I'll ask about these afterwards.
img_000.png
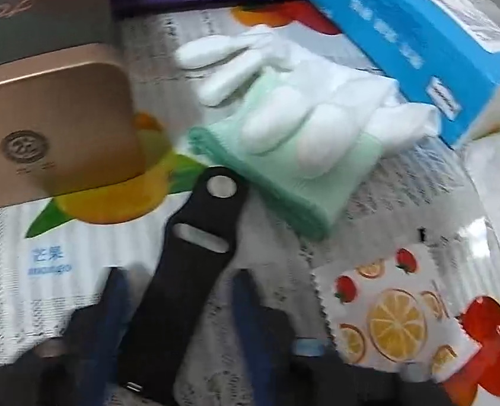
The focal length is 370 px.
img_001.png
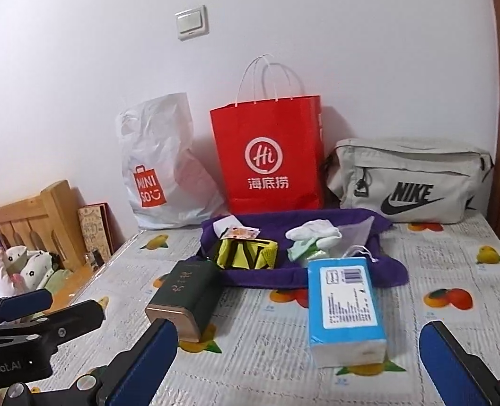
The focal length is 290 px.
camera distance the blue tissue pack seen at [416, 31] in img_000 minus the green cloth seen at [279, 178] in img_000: 1.2 in
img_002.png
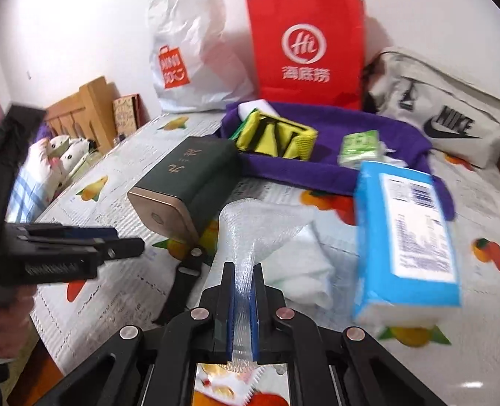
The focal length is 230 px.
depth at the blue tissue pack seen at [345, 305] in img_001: 13.0 in
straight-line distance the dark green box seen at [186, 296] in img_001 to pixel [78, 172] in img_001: 34.7 in
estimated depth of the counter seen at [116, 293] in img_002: 7.7 in
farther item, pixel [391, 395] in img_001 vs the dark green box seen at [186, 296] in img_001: the dark green box seen at [186, 296] in img_001
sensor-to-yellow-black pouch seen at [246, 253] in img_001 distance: 20.5 in
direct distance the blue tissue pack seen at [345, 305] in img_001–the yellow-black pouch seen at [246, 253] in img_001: 9.1 in
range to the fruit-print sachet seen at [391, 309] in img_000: 5.2 in
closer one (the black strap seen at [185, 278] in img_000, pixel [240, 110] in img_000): the black strap seen at [185, 278] in img_000
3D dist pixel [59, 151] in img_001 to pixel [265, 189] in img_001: 35.3 in
